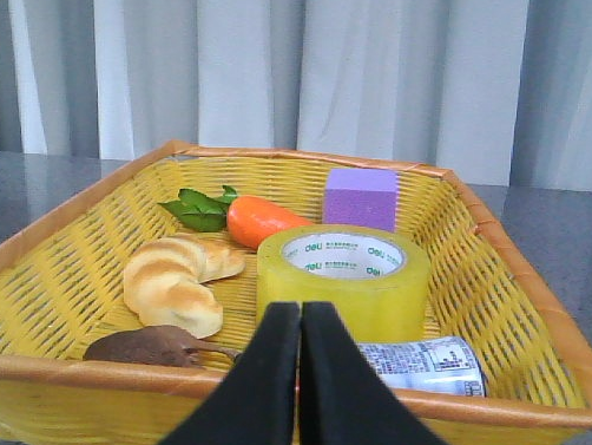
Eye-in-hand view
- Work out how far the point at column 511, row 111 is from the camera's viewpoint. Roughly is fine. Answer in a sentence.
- The point at column 511, row 111 appears at a camera distance of 700 mm.
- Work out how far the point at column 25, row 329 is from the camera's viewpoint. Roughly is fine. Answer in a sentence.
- The point at column 25, row 329 appears at a camera distance of 300 mm.
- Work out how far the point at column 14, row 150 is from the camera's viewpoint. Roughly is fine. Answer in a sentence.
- The point at column 14, row 150 appears at a camera distance of 819 mm.
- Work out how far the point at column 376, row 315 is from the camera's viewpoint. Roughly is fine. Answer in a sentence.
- The point at column 376, row 315 appears at a camera distance of 326 mm.
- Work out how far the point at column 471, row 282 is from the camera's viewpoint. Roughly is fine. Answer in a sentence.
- The point at column 471, row 282 appears at a camera distance of 369 mm.
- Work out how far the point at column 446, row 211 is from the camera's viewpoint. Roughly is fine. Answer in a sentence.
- The point at column 446, row 211 appears at a camera distance of 488 mm.
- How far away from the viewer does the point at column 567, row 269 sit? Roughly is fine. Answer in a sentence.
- The point at column 567, row 269 appears at a camera distance of 481 mm.
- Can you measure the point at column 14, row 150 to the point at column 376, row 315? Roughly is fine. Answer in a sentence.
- The point at column 376, row 315 lies at a distance from the point at column 14, row 150 of about 677 mm.
